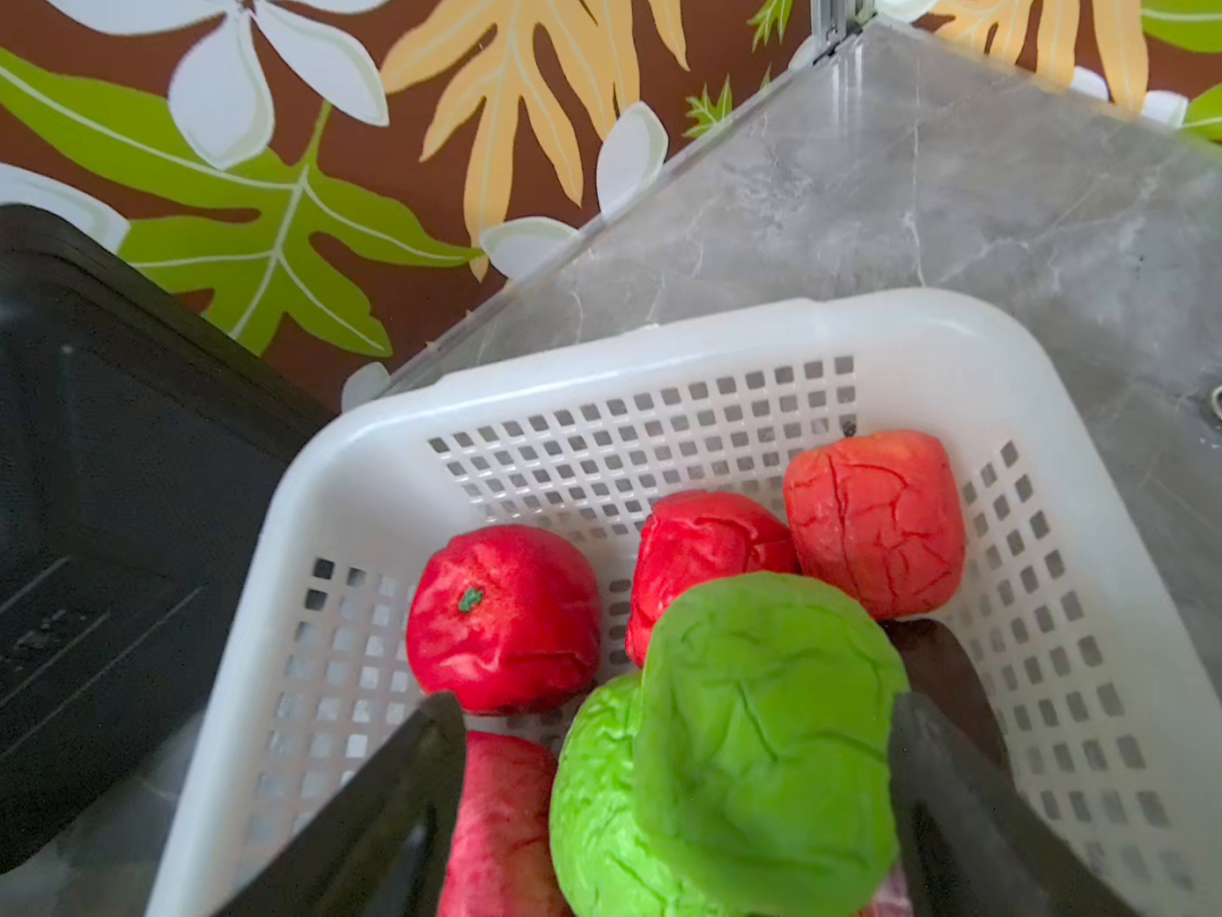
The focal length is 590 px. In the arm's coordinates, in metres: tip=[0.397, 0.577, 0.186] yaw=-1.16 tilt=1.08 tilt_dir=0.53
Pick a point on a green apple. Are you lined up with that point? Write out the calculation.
Green apple: pixel (772, 728)
Where the gripper would land, going straight down: (766, 783)
Gap right in the picture ≈ 0.014 m
Gap up in the picture ≈ 0.002 m
Picture right, in the arm's axes = (cos(yaw), sin(yaw)) = (cos(-1.16), sin(-1.16)) = (0.399, -0.917)
Picture up, in the arm's axes = (-sin(yaw), cos(yaw)) = (0.917, 0.399)
Move = gap right × picture right + gap up × picture up = 0.014 × (0.399, -0.917) + 0.002 × (0.917, 0.399) = (0.007, -0.012) m
Goal = tip + move = (0.397, 0.577) + (0.007, -0.012) = (0.404, 0.565) m
Length of the move = √(0.007² + (-0.012)²) = 0.014 m
Lined up (within 0.02 m)? 0.014 < 0.02, so yes
